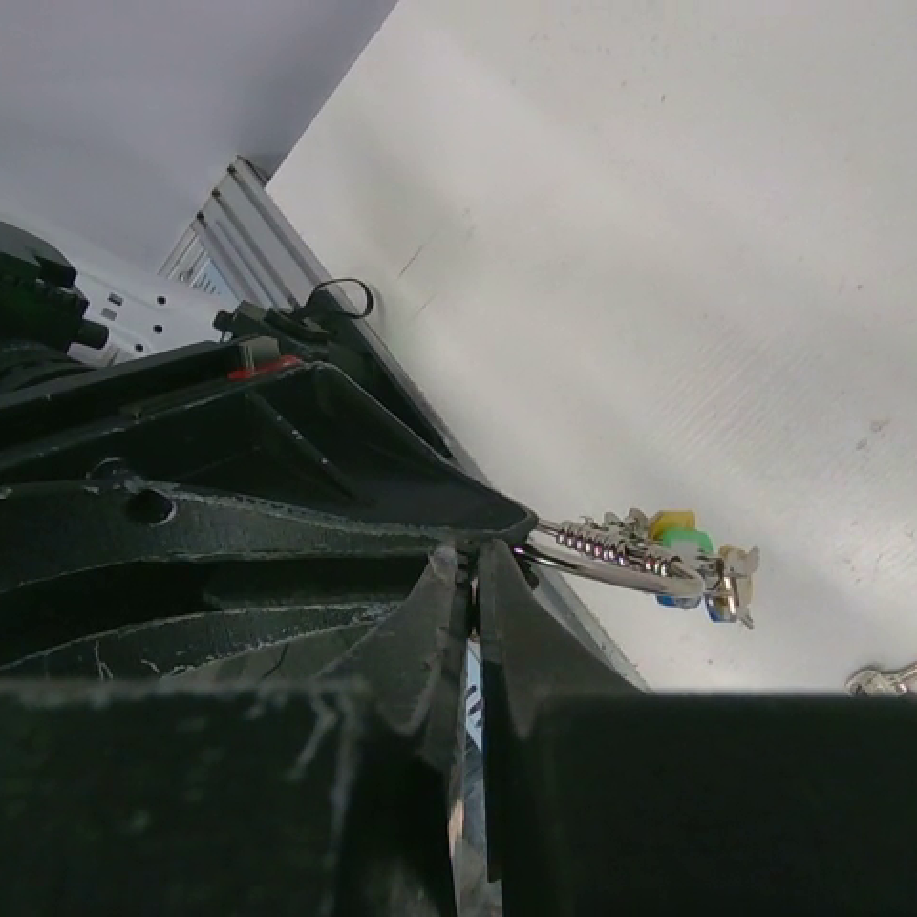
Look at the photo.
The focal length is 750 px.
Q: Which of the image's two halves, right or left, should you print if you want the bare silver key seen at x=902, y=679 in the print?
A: Right
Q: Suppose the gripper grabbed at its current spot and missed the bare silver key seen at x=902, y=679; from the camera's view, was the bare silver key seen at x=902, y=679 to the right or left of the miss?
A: Right
